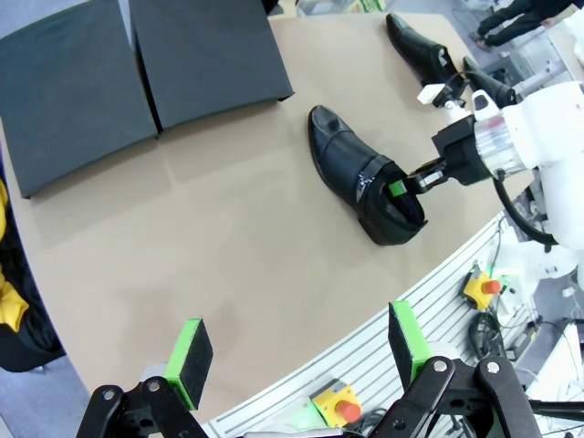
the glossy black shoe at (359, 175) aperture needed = 4 in
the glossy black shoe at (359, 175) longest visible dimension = 10 in
